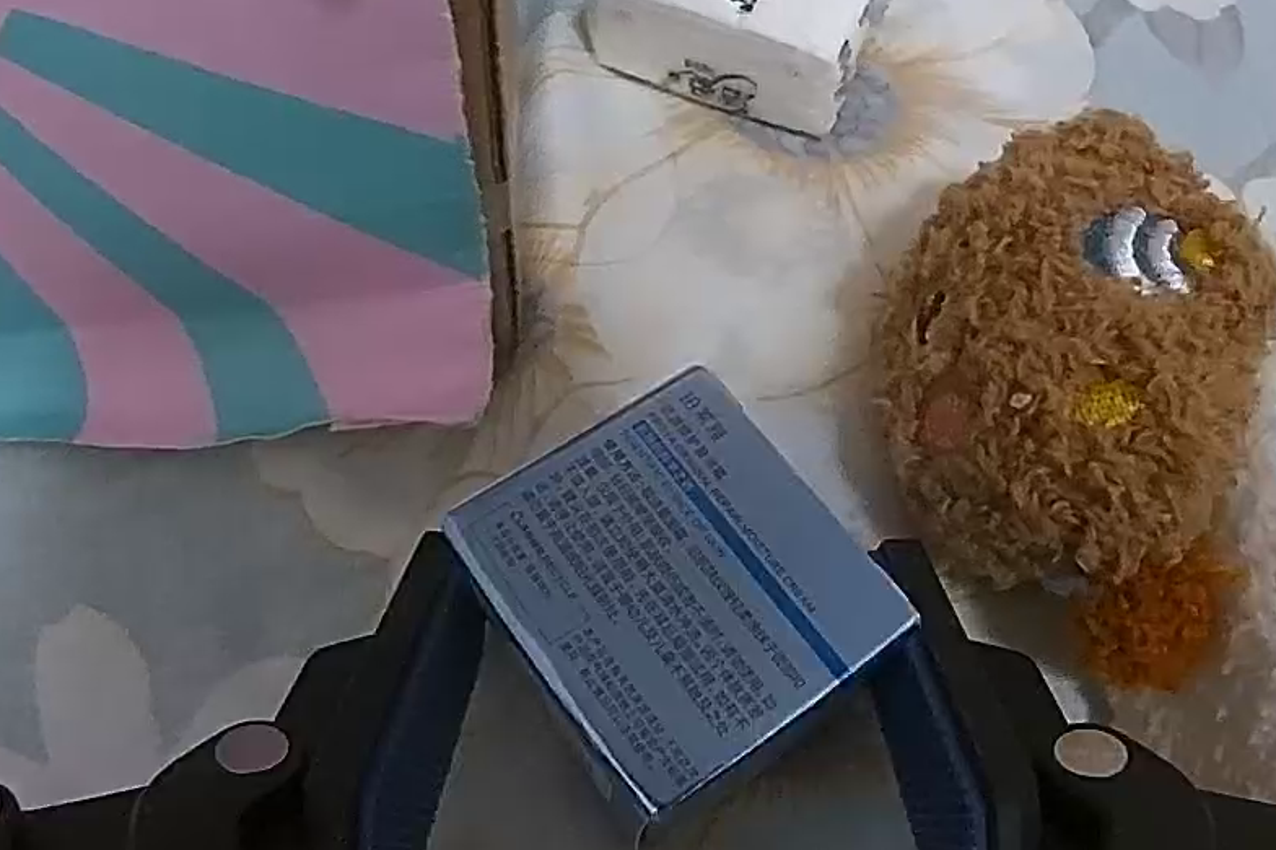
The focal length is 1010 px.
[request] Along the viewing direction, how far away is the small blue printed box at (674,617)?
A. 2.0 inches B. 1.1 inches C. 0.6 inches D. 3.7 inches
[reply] D.
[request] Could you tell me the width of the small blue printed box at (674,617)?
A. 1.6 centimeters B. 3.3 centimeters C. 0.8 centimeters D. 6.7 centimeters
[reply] B.
